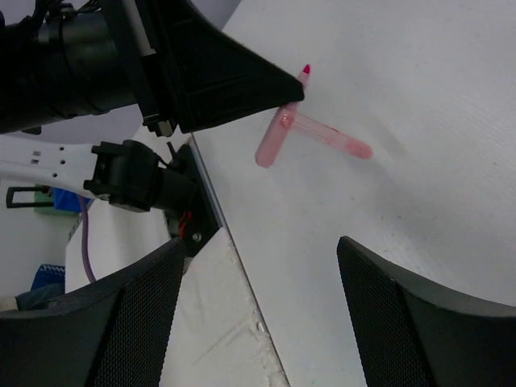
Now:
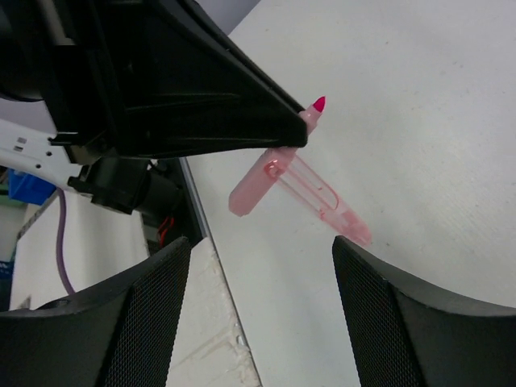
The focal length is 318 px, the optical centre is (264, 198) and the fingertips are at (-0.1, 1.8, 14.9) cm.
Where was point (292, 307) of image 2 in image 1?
[306, 290]
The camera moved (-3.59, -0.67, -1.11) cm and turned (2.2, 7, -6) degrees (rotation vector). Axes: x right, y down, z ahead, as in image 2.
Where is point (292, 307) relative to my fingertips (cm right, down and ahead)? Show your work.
In image 1: (306, 290)
Lens distortion: small
With the camera's turn undone = (306, 290) rotated by (-2.2, -7, 6) degrees = (257, 305)
Shift in x = 257 - 292 = -35 px
Pixels from centre = 257 - 264 = -7 px
Depth = (focal length × move right - pixels from centre × move ahead) / shift = (318 × (-3.59) - (-7) × (-1.11)) / (-35) = (-1141.62 - 7.77) / (-35) = -1149.39 / (-35) = 32.8 cm
Right of the camera = (x - centre x) × depth / focal length = (292 - 264) × 32.8 / 318 = 2.9 cm
Down from the camera = (y - centre y) × depth / focal length = (307 - 198) × 32.8 / 318 = 11.2 cm
Offset = (right, down, depth) - fingertips = (2.9, 11.2, 32.8) - (-0.1, 1.8, 14.9) = (3.0, 9.4, 17.9) cm
Between the fingers? no
